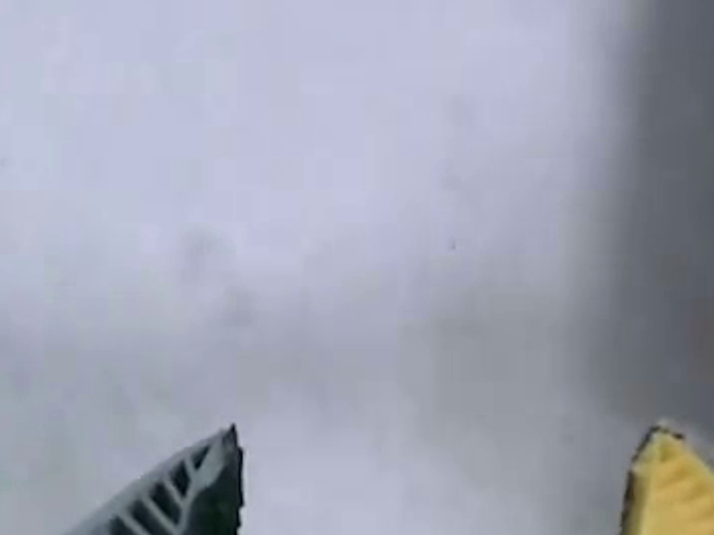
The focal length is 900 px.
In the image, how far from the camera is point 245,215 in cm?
20.1

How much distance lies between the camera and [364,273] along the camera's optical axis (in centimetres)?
19.9

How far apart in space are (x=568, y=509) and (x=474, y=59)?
0.104 metres

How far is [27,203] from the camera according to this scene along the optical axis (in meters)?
0.197

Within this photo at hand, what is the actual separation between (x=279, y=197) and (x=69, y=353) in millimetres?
57

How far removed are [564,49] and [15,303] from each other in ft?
0.456

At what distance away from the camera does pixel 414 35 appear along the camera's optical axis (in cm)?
21.7

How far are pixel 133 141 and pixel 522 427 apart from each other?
107mm

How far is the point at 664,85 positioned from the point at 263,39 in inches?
3.72

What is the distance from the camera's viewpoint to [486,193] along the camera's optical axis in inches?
8.14

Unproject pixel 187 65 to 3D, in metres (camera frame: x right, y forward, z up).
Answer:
(-0.040, 0.210, 0.047)

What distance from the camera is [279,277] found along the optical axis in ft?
0.647

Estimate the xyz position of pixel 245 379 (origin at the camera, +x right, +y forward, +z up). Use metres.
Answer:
(-0.024, 0.190, -0.024)

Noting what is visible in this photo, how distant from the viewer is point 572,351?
198mm

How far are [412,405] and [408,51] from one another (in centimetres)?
8.4

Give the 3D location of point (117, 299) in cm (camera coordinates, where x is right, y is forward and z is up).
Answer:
(-5.2, 19.3, -0.7)

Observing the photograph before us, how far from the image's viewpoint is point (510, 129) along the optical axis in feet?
0.694

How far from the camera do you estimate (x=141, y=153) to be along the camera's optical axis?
0.203 metres
